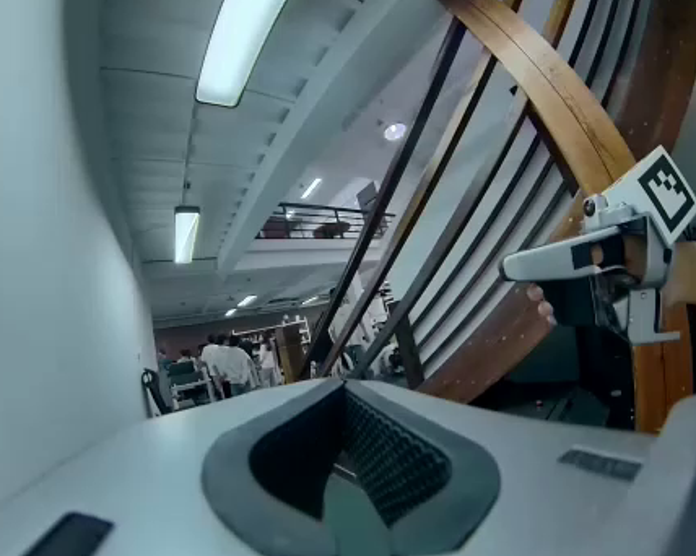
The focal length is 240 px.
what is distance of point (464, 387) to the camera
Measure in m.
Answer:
Its depth is about 0.92 meters.
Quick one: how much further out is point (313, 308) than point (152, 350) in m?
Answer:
I'd say 2.93 meters.
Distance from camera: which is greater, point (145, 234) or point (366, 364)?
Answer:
Point (145, 234) is farther.
